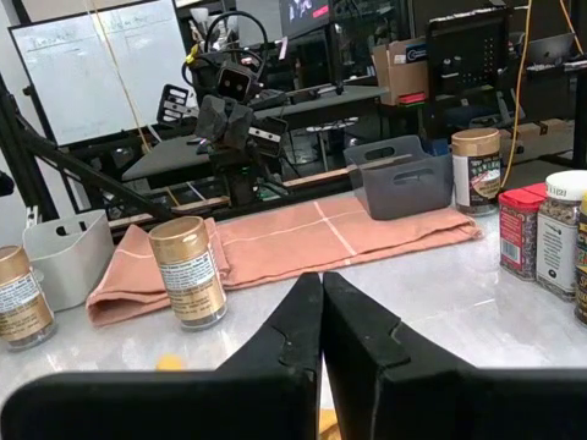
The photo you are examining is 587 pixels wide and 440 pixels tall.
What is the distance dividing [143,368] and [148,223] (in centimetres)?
43.8

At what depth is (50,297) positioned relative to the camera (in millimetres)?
513

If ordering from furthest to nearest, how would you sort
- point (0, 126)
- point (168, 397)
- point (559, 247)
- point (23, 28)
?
point (23, 28) → point (0, 126) → point (559, 247) → point (168, 397)

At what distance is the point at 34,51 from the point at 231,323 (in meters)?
3.789

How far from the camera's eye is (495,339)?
33.4 centimetres

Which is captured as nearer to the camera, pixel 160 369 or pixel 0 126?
pixel 160 369

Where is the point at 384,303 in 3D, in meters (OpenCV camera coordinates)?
(0.093, 0.086, 0.411)

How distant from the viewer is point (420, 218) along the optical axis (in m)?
0.579

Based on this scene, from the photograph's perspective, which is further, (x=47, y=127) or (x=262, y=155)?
(x=47, y=127)

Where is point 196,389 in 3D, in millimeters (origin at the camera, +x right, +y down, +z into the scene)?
(-9, 15, 35)

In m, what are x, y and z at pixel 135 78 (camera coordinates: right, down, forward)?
(-1.312, -1.169, 3.256)

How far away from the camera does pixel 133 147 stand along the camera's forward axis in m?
3.478

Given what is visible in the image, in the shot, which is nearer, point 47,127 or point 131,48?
point 131,48

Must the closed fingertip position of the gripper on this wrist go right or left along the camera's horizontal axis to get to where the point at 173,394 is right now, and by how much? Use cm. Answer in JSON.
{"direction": "left", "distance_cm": 1.9}

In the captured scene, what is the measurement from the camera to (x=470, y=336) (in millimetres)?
342

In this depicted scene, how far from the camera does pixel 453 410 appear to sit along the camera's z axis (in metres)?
0.039

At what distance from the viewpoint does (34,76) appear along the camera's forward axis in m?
3.276

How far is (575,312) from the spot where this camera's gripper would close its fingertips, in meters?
0.331

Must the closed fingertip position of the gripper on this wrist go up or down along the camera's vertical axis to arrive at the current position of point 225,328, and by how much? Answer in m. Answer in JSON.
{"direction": "down", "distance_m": 0.096}

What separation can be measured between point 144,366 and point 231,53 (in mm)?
464

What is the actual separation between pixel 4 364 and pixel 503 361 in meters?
0.502

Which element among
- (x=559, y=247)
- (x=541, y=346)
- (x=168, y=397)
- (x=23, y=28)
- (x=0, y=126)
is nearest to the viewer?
(x=168, y=397)

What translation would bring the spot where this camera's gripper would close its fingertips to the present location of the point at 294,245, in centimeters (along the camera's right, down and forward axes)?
(-0.8, 1.7, 46.7)

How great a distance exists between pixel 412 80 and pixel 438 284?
81.9 centimetres

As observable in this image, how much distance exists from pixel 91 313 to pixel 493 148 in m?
0.547

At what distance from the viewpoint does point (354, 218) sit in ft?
2.063

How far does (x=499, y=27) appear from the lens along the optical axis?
0.977 meters
